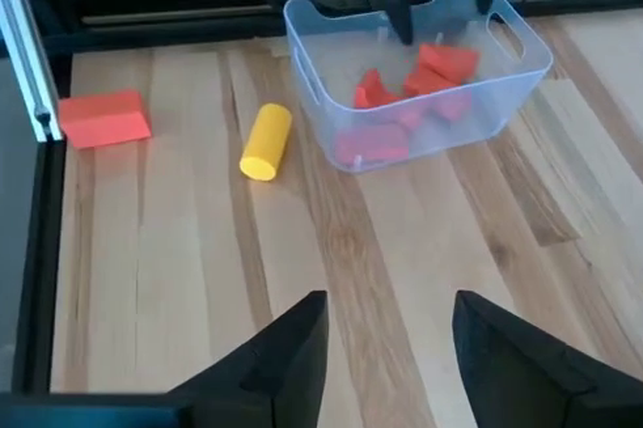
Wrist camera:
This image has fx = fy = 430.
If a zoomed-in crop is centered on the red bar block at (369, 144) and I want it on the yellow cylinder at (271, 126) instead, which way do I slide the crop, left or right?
Left.

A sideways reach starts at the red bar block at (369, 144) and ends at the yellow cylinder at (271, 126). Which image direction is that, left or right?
Left.

